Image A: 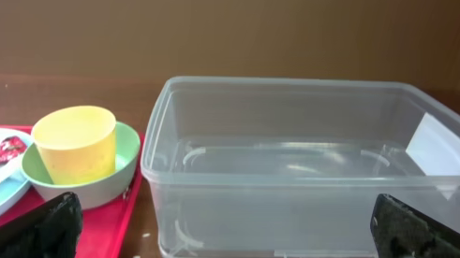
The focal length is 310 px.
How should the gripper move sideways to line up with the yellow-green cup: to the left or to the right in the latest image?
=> left
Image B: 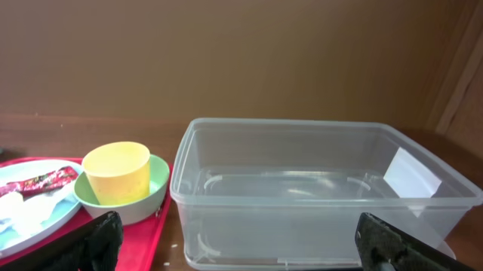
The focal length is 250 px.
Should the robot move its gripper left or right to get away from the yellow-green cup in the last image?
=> right
